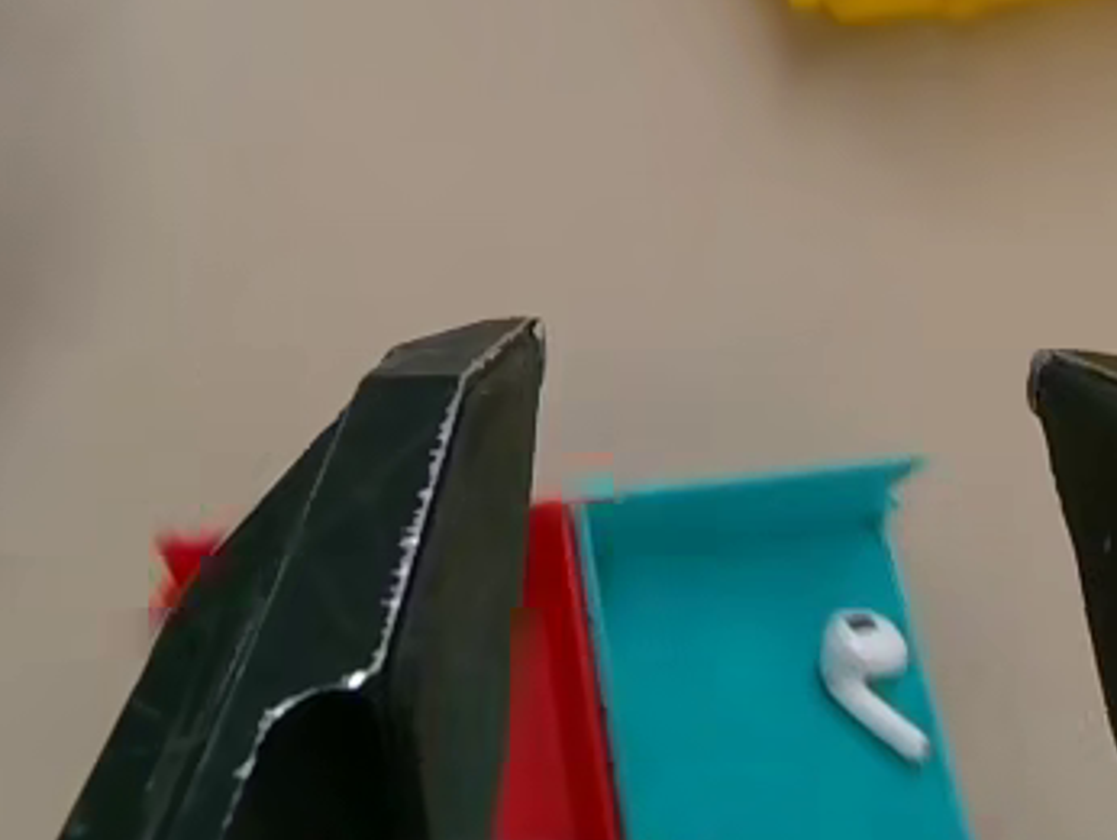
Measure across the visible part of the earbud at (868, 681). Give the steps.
True span ≈ 2.5 cm
Edges: (853, 612), (882, 741)
Span in pixels = √((882 - 853)² + (741 - 612)²) = 132 px
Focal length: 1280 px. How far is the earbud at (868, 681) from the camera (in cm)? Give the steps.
Distance from the camera = focal length · true span / span in pixels = 1280 · 2.5 / 132 = 24.2 cm
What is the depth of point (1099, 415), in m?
0.087
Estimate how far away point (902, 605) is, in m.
0.263
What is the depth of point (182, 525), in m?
0.247
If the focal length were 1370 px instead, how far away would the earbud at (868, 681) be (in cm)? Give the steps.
Distance from the camera = focal length · true span / span in pixels = 1370 · 2.5 / 132 = 25.9 cm
